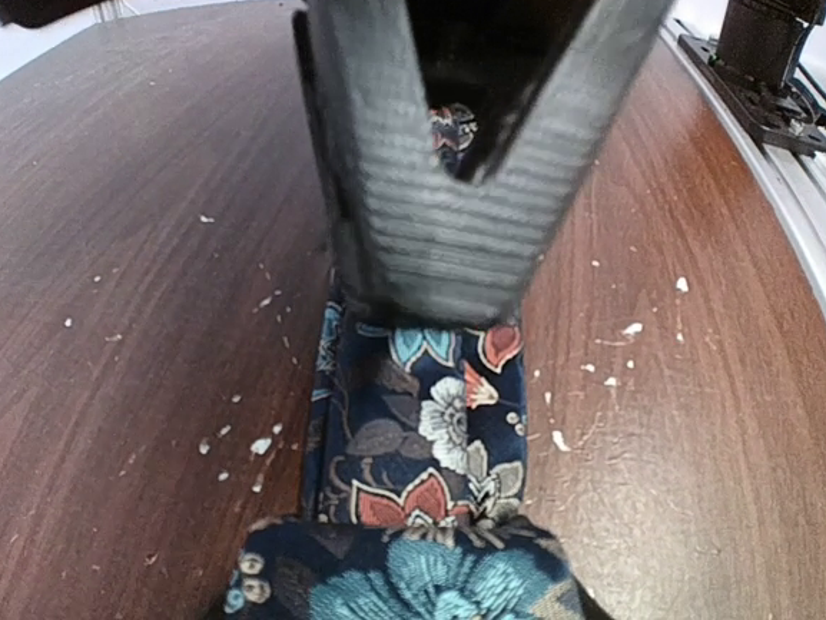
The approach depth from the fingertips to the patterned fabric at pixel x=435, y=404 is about 1 in.
